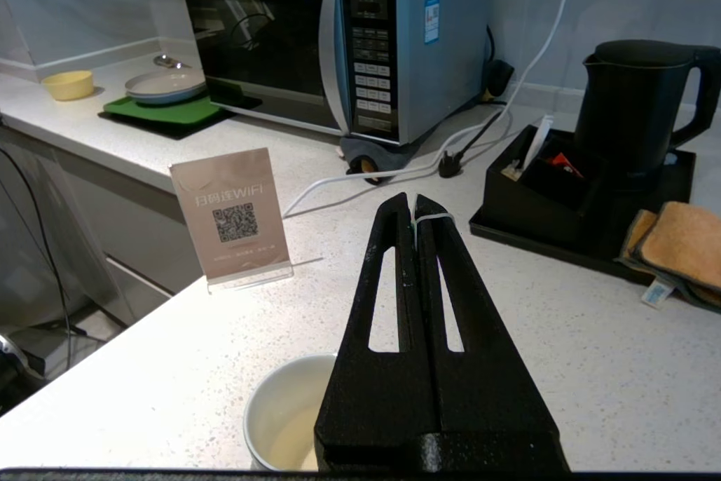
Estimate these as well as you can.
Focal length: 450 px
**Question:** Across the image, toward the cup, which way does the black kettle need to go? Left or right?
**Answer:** left

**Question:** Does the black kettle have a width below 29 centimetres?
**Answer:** Yes

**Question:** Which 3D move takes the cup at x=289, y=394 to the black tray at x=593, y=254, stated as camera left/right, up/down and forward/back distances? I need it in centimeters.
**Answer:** right: 31.4, up: 9.1 and forward: 20.0

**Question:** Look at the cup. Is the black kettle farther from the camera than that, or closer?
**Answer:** farther

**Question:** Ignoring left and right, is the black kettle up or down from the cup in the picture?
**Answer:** up

